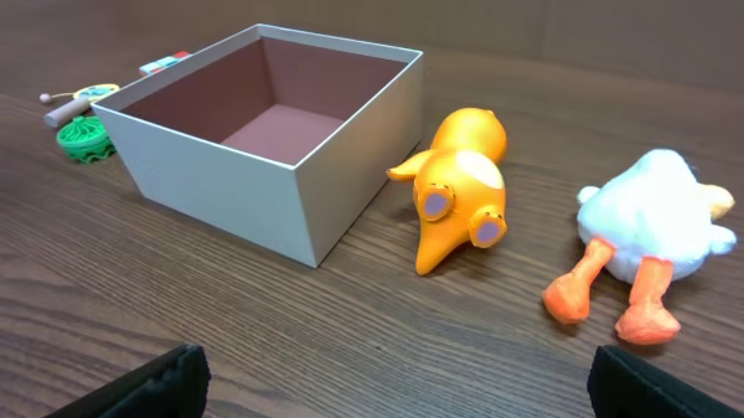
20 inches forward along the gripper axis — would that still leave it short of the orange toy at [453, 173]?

no

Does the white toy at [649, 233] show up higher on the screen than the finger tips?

yes

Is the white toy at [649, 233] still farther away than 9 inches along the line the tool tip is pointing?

no

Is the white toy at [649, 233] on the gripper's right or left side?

right

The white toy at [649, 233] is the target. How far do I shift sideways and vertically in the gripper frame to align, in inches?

6.0 right / 1.4 down

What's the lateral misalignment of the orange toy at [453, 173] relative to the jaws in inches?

1.5 right

